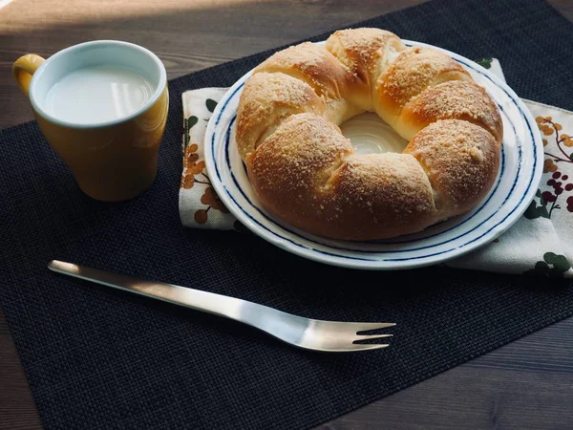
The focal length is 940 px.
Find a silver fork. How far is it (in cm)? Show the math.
Location: (243, 311)
Opposite edges: (48, 266), (386, 346)
Apparent size = √((386 − 48)² + (346 − 266)²) = 347 px
Actual size ≈ 19.2 cm
Distance from the camera = focal length × actual size / apparent size = 940 × 19.2 / 347 = 52.0 cm
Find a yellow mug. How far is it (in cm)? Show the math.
Location: (100, 141)
Opposite edges: (62, 50), (142, 191)
Apparent size = √((142 − 62)² + (191 − 50)²) = 162 px
Actual size ≈ 9.7 cm
Distance from the camera = focal length × actual size / apparent size = 940 × 9.7 / 162 = 56.3 cm
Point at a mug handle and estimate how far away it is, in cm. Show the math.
Location: (26, 70)
Opposite edges: (18, 86), (33, 53)
Apparent size = √((33 − 18)² + (86 − 53)²) = 36 px
Actual size ≈ 2.1 cm
Distance from the camera = focal length × actual size / apparent size = 940 × 2.1 / 36 = 54.8 cm
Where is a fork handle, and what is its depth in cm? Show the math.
Location: (166, 292)
Opposite edges: (48, 266), (267, 313)
Apparent size = √((267 − 48)² + (313 − 266)²) = 224 px
Actual size ≈ 12.7 cm
Distance from the camera = focal length × actual size / apparent size = 940 × 12.7 / 224 = 53.3 cm
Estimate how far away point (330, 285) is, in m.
0.541
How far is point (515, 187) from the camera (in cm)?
57.2
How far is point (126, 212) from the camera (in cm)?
58.4
